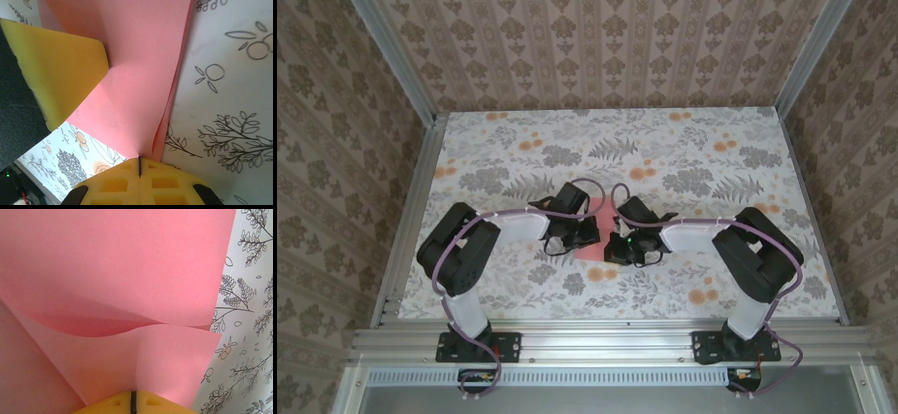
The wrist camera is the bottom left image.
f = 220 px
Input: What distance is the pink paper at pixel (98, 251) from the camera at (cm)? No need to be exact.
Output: It's about 7 centimetres away.
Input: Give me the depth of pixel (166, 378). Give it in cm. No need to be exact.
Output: Depth: 10 centimetres.
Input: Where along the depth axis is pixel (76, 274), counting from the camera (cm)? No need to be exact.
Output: It's roughly 7 centimetres from the lens.
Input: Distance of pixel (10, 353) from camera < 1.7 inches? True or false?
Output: False
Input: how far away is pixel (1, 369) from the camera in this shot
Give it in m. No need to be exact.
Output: It's roughly 0.06 metres from the lens.
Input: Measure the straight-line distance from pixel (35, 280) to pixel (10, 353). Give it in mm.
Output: About 23 millimetres.
